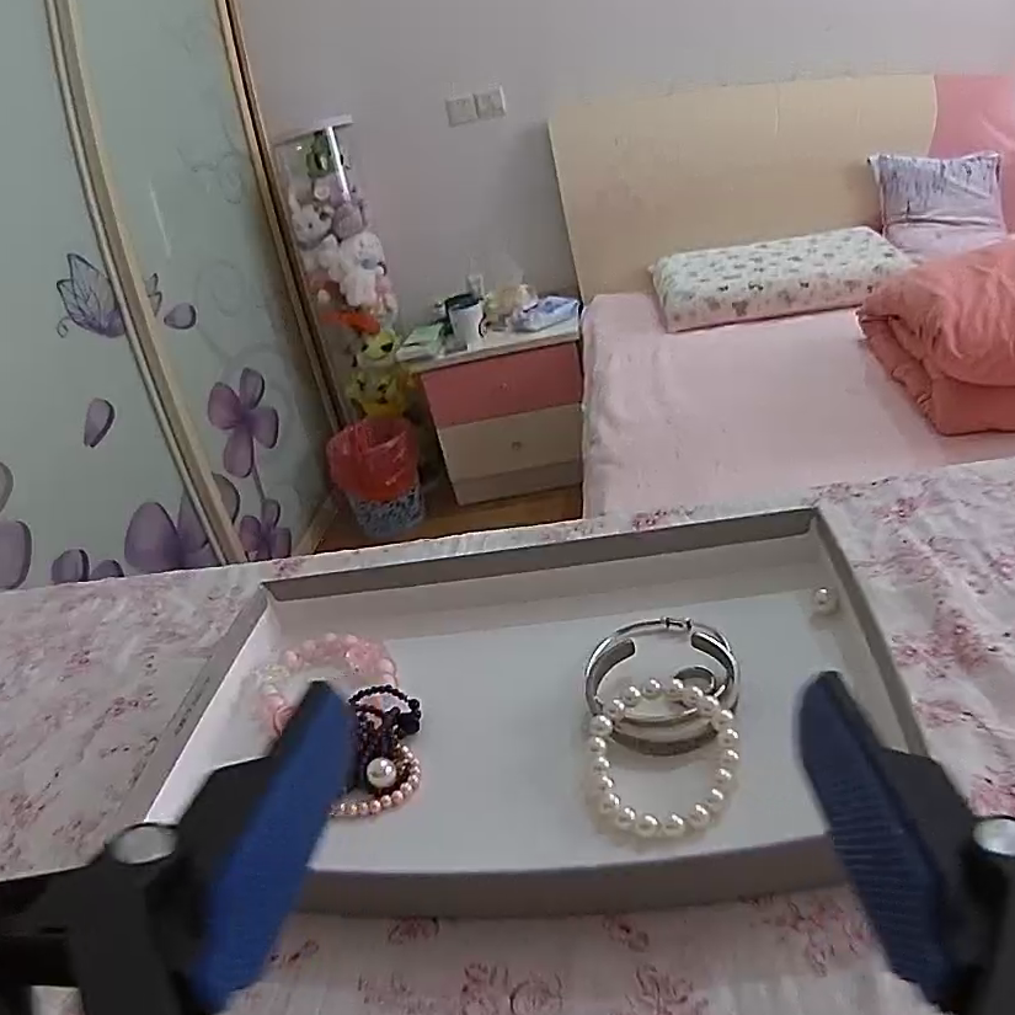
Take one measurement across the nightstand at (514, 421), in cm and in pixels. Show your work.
Real span ≈ 46.8 cm
Edges: (492, 332), (531, 491)
Span in pixels = √((531 - 492)² + (491 - 332)²) = 164 px
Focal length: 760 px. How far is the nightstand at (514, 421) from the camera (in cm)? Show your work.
Distance from the camera = focal length · real span / span in pixels = 760 · 46.8 / 164 = 216.9 cm
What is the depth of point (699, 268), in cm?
193.0
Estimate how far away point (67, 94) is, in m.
1.191
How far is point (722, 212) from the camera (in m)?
2.086
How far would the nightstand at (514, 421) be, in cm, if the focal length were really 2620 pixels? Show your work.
Distance from the camera = focal length · real span / span in pixels = 2620 · 46.8 / 164 = 747.7 cm
